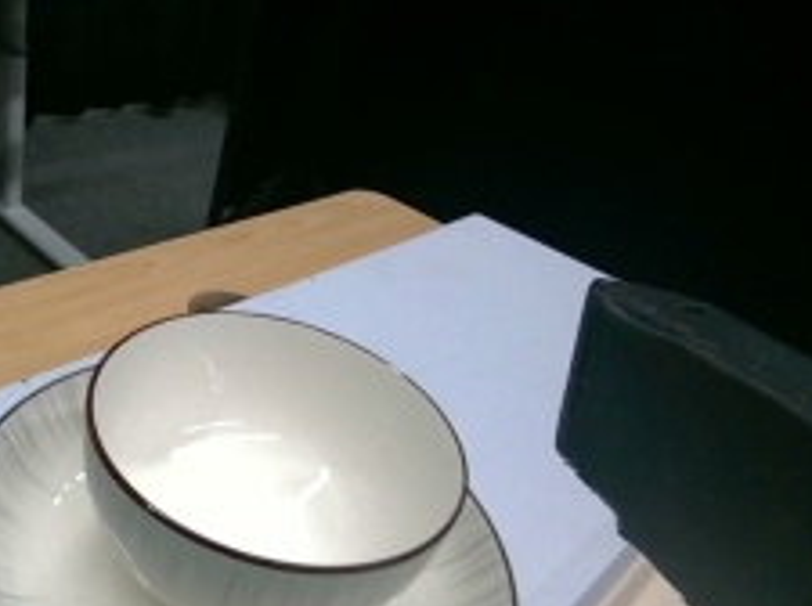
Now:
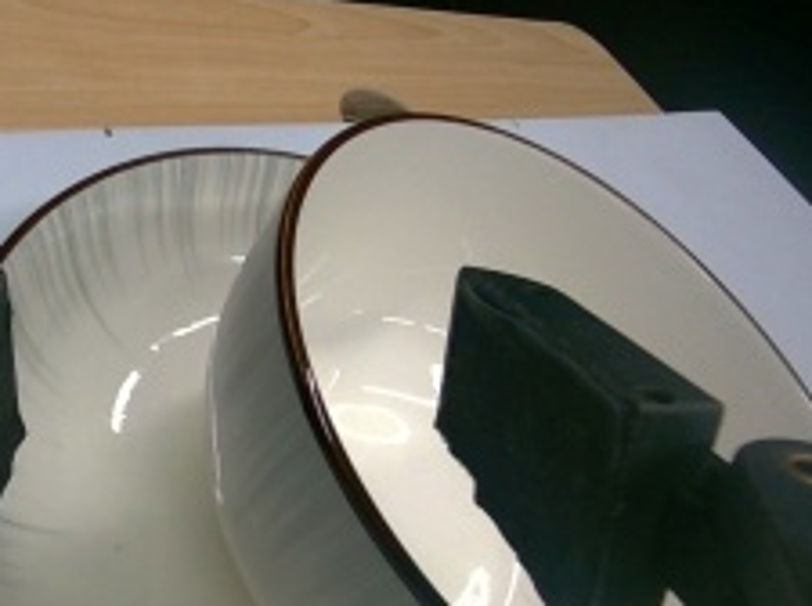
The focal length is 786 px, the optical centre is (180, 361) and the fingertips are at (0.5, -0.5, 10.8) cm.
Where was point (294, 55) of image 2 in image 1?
[146, 288]
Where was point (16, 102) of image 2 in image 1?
out of view
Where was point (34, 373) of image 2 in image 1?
[4, 519]
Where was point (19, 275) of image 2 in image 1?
out of view
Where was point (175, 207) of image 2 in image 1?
[68, 409]
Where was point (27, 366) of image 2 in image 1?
[0, 516]
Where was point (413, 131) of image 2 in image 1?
[161, 328]
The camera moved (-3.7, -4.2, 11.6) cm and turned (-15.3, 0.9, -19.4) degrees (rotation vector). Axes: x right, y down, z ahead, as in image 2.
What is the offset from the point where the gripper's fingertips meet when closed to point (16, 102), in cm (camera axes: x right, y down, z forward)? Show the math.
Same point in image 1: out of view, so can't triangulate
Depth ~ 24.5 cm
Right of the camera = (x - centre x) * depth / focal length = (16 - 180) * 24.5 / 786 = -5.1 cm
Down from the camera = (y - centre y) * depth / focal length = (102 - 361) * 24.5 / 786 = -8.1 cm
Offset = (right, down, depth) - fingertips = (-5.1, -8.1, 24.5) - (0.5, -0.5, 10.8) = (-5.6, -7.6, 13.7) cm
Between the fingers? no
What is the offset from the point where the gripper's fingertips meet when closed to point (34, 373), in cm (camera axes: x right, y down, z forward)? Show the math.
Same point in image 1: (4, 519)
Lens distortion: small
Without the rotation = (4, 519) rotated by (15.3, -0.9, 19.4) degrees = (-15, 242)
Parallax in y = 242 - 373 = -131 px
Pixels from centre = 242 - 361 = -119 px
Depth = (focal length * move down - pixels from centre * move ahead) / parallax = (786 * (-4.2) - (-119) * 11.6) / (-131) = (-3301.2 - (-1380.4)) / (-131) = -1920.8 / (-131) = 14.7 cm
Right of the camera = (x - centre x) * depth / focal length = (34 - 180) * 14.7 / 786 = -2.7 cm
Down from the camera = (y - centre y) * depth / focal length = (373 - 361) * 14.7 / 786 = 0.2 cm
Offset = (right, down, depth) - fingertips = (-2.7, 0.2, 14.7) - (0.5, -0.5, 10.8) = (-3.2, 0.7, 3.9) cm
Between the fingers? no
